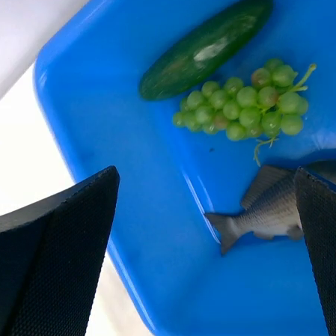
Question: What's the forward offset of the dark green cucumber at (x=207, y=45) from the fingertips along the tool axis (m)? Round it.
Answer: About 0.17 m, forward only.

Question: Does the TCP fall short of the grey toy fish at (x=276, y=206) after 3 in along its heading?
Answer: nope

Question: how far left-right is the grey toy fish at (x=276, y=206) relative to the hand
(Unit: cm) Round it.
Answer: About 8 cm to the right.

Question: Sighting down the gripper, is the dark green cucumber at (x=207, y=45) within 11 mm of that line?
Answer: nope

